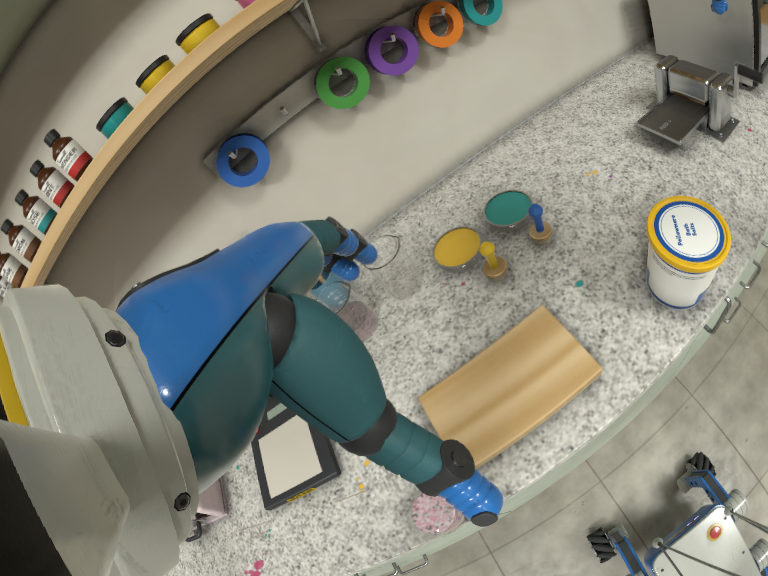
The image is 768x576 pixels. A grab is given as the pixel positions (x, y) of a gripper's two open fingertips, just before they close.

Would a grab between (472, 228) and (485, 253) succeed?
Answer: No

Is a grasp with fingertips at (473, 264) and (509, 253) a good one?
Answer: Yes

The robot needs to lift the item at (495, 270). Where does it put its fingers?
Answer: [[478, 263], [503, 252]]

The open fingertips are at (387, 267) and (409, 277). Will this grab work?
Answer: Yes

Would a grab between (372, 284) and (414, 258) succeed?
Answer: Yes

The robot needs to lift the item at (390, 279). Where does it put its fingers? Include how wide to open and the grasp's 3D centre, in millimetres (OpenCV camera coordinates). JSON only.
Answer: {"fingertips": [[375, 286], [414, 250]], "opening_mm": 89, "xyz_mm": [18, -32, 567]}

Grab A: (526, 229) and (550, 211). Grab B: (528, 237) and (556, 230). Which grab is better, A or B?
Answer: A

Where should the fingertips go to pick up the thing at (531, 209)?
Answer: [[525, 224], [551, 217]]

